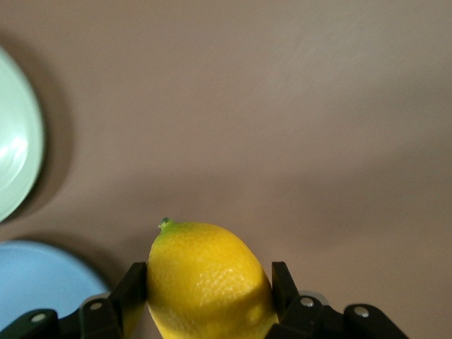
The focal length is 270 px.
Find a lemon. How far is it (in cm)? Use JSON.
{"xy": [209, 289], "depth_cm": 11.9}
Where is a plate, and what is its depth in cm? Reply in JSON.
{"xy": [21, 118], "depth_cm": 25.8}
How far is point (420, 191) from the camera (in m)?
0.27
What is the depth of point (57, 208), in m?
0.28
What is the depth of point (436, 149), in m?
0.27
